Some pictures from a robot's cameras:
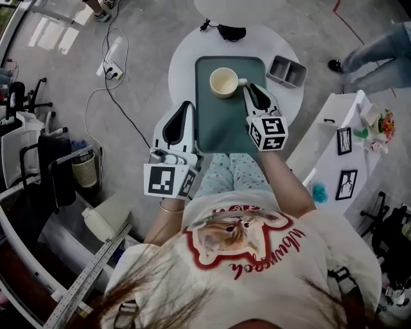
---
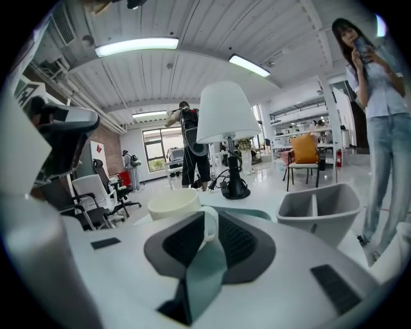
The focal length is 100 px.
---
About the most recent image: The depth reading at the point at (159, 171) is 4.76 metres.
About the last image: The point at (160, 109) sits 3.24 metres from the camera.
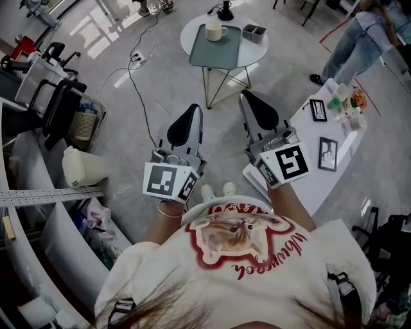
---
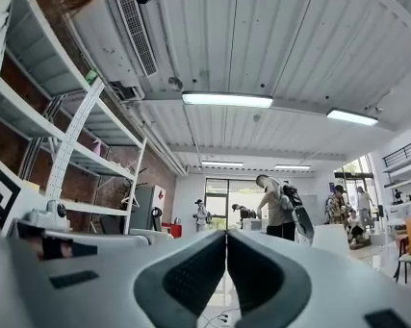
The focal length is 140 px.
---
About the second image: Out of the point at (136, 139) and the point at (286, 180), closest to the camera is the point at (286, 180).
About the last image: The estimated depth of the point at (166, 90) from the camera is 2.27 metres.
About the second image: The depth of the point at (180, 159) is 2.09 metres.
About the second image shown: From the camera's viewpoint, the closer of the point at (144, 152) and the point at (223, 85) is the point at (223, 85).
